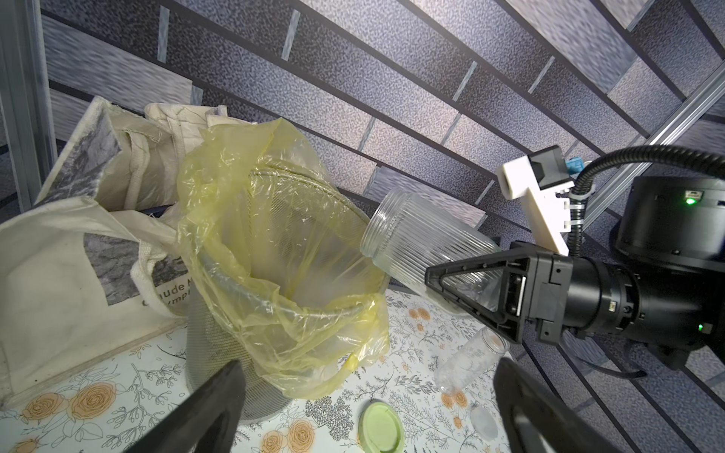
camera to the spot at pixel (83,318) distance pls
The depth is 0.299 m.
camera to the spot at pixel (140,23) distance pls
The depth is 0.368 m.
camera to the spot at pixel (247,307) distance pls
The depth is 0.202 m.
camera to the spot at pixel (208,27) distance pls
The depth is 0.386 m.
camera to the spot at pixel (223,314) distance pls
The depth is 0.214 m.
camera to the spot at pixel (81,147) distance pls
The depth is 0.254 m.
